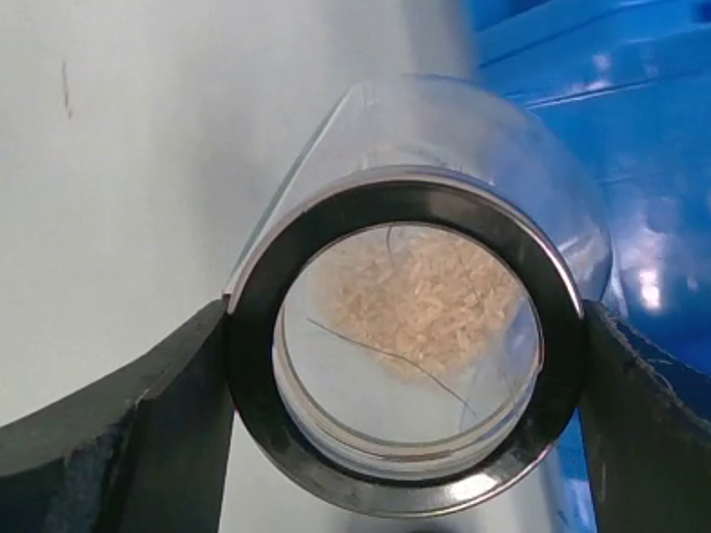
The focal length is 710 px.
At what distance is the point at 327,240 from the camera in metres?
0.13

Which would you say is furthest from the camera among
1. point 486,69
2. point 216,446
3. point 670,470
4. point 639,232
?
point 639,232

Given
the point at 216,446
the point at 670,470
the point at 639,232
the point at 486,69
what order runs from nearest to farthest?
the point at 670,470, the point at 216,446, the point at 486,69, the point at 639,232

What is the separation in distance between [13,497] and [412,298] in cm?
8.0

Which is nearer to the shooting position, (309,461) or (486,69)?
(309,461)

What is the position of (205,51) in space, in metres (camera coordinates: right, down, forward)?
(-0.066, -0.096, 0.319)

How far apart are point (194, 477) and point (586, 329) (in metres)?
0.07

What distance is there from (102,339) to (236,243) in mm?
74

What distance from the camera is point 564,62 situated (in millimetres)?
232

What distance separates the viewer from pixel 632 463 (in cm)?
8.9

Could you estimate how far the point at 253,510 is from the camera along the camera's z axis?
0.34 m

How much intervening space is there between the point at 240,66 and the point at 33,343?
155 millimetres

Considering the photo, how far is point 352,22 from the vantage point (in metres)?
0.32

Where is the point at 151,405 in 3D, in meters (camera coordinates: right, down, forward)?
(-0.027, 0.019, 0.099)

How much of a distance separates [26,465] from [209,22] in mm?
276

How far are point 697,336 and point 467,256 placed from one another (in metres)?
0.24

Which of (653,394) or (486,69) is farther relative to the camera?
(486,69)

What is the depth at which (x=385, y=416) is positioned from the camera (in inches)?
5.53

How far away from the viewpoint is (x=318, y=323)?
139 mm

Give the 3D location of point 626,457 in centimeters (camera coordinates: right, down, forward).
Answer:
(3.6, 2.5, 9.1)

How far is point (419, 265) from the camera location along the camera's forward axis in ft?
0.44

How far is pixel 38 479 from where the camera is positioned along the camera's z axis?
0.07 metres

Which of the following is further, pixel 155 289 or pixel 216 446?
pixel 155 289
